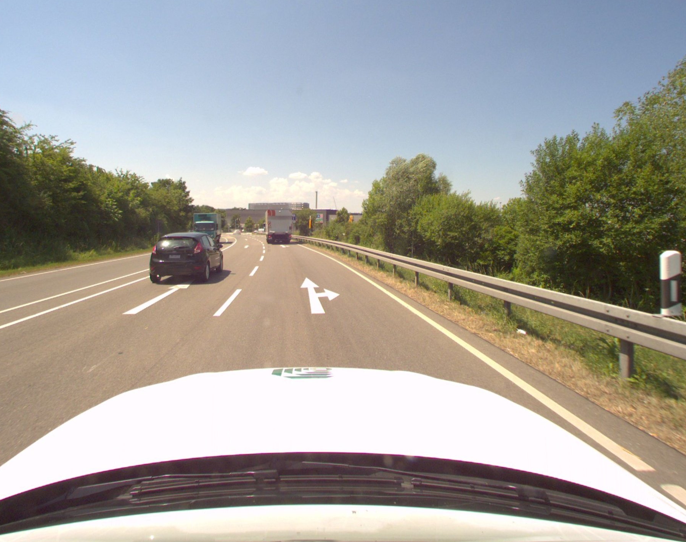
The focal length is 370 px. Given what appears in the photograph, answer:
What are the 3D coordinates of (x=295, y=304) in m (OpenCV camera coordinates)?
(-1.02, 0.66, 7.63)

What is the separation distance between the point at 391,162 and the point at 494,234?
53.7ft

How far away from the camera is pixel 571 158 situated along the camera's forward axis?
1772 cm

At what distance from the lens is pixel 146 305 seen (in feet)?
23.9

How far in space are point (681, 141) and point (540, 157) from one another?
4583mm

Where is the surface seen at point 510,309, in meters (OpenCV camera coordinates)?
(2.54, 0.56, 6.24)

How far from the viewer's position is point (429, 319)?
21.4 feet

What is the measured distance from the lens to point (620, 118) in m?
17.1

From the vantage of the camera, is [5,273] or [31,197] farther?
[31,197]

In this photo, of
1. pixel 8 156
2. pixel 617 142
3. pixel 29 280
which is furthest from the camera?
pixel 8 156

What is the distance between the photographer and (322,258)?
1940 centimetres

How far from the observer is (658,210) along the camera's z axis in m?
15.1

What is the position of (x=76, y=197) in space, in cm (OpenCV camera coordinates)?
(-1765, -471, 2201)

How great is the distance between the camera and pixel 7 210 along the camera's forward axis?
16599mm

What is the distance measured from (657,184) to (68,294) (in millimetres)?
18515

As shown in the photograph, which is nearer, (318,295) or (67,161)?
(318,295)

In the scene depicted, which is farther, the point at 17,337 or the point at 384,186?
the point at 384,186

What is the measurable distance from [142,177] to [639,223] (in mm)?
41717

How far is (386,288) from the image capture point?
992 cm

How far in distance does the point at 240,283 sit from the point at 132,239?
27.4 metres

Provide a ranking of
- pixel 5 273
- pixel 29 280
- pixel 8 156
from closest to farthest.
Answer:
pixel 29 280, pixel 5 273, pixel 8 156

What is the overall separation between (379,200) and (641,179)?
2599 centimetres

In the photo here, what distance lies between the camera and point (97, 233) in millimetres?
26696
